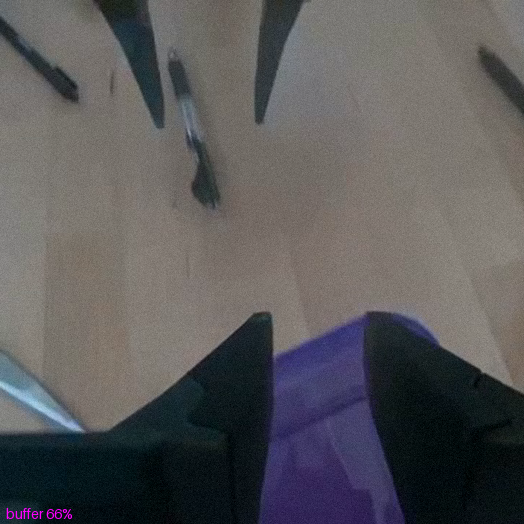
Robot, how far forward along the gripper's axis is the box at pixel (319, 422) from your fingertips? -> Roughly 91 mm ahead of the tips.
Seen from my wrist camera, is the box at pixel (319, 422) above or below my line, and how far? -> 97 mm down in the tool frame.
